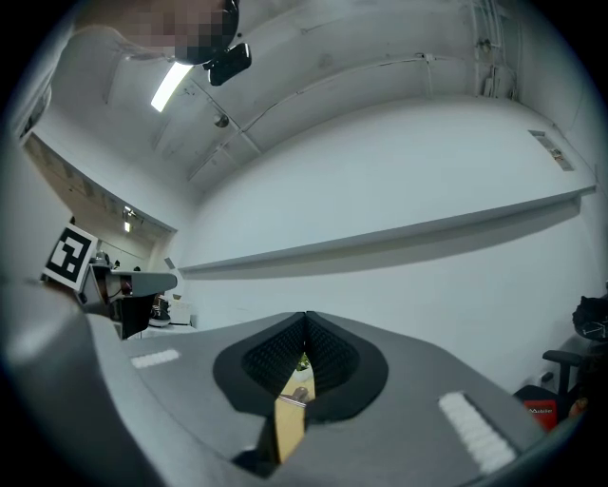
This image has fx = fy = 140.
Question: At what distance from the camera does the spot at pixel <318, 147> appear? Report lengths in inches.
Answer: Roughly 48 in from the viewpoint.

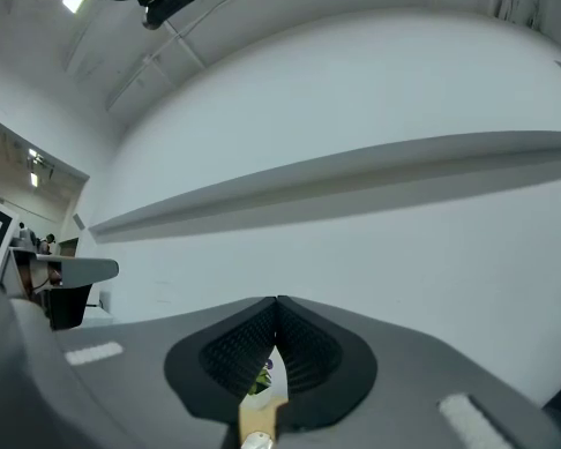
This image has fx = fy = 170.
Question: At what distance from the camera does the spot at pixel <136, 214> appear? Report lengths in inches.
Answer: Roughly 37 in from the viewpoint.

